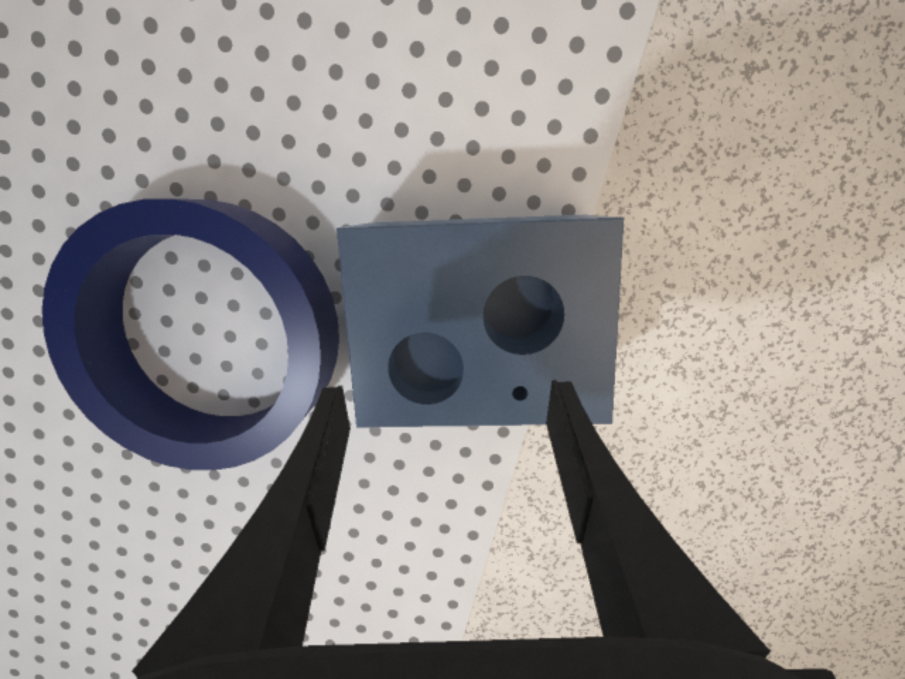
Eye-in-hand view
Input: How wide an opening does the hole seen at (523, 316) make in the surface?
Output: about 0.02 m
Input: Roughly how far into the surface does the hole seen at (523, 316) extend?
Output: about 0.02 m
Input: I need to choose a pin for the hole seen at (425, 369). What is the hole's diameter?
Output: about 0.02 m
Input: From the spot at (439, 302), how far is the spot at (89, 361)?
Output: about 0.13 m
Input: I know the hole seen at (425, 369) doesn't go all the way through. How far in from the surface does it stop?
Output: about 0.01 m
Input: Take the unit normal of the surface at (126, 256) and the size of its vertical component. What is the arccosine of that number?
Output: about 90 degrees
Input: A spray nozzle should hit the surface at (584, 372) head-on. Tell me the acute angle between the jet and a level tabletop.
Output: about 90 degrees
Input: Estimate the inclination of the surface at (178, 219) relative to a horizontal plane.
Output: about 0 degrees
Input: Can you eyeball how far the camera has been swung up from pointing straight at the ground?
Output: about 16 degrees
